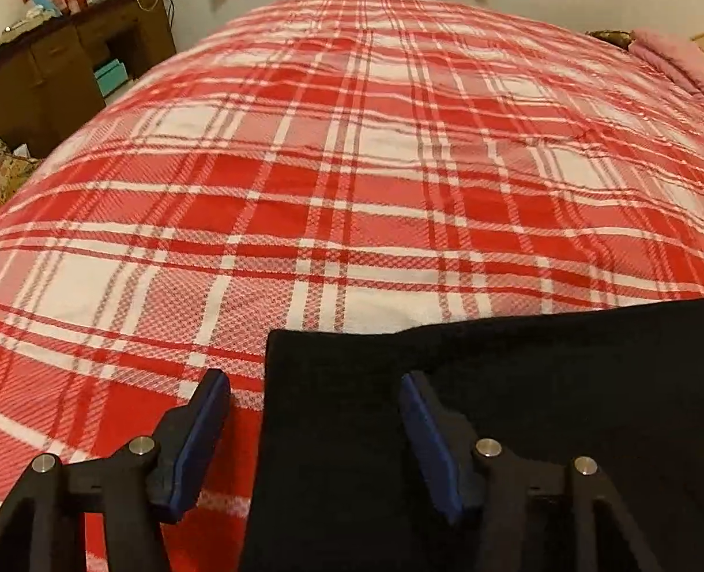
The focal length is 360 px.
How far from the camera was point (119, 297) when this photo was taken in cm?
15.3

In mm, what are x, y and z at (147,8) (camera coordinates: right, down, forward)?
(-1054, -1524, 1245)

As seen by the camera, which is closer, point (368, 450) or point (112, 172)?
point (368, 450)

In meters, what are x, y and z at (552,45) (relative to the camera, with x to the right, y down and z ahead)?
(0.498, -0.561, 0.600)

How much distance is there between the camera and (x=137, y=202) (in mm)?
195

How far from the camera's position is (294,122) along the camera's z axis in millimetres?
268

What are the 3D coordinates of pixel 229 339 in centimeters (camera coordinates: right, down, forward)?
(-5.4, 2.4, 14.9)

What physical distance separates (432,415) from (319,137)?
0.227 metres

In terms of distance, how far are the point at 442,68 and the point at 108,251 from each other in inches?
16.55

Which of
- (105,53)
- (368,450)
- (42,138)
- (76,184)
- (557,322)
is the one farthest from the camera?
(105,53)

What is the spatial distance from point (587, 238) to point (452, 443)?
196mm

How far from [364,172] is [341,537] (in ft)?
0.690

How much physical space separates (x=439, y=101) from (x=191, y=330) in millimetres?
306

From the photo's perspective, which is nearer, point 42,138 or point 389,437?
point 389,437

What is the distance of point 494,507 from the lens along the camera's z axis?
2.31 inches

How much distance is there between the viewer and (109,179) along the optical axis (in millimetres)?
209

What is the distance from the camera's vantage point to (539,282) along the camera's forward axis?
0.593 feet

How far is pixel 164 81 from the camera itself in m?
0.321

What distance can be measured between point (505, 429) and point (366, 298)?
0.285 ft

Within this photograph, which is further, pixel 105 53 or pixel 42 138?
pixel 105 53

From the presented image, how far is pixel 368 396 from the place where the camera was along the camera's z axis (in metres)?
0.127

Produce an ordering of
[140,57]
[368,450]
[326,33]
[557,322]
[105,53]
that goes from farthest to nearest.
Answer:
[140,57] → [105,53] → [326,33] → [557,322] → [368,450]

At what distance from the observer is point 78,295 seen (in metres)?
0.150
